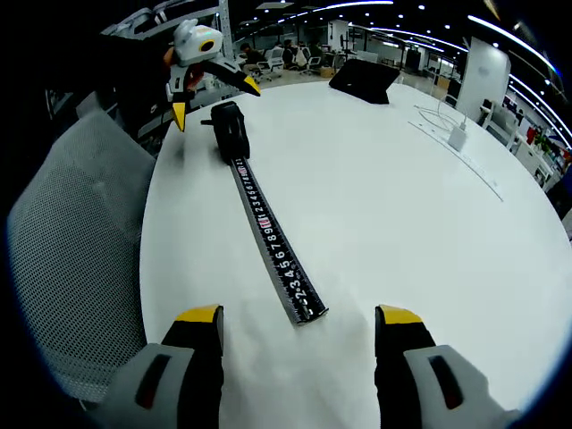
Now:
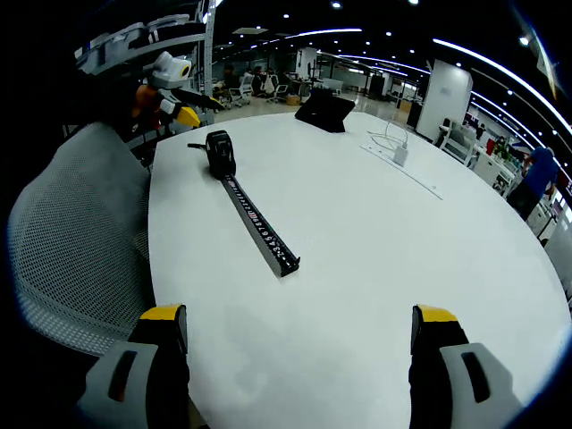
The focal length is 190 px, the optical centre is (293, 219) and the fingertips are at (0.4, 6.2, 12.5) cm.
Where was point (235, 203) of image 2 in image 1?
[241, 193]
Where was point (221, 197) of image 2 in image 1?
[229, 186]
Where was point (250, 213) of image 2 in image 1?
[256, 205]
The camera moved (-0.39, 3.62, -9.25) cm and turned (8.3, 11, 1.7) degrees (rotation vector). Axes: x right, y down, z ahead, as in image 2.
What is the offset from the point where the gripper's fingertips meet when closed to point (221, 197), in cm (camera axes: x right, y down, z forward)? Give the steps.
In image 1: (229, 186)
Lens distortion: small
With the camera's turn undone = (229, 186) rotated by (-8.3, -11, -1.7) degrees = (186, 215)
Disparity in x = 186 − 221 = -35 px
Pixels from centre = 186 − 293 = -107 px
Depth = (focal length × move right − pixels from centre × move ahead) ÷ disparity = (190 × (-0.39) − (-107) × (-9.25)) ÷ (-35) = (-74.1 − 989.75) ÷ (-35) = -1063.85 ÷ (-35) = 30.4 cm
Right of the camera ≈ -12.2 cm
Down from the camera ≈ -3.7 cm
Offset = (right, down, depth) − fingertips = (-12.2, -3.7, 30.4) − (0.4, 6.2, 12.5) = (-12.6, -9.9, 17.9) cm
Would the fingertips close on that exact spot? no
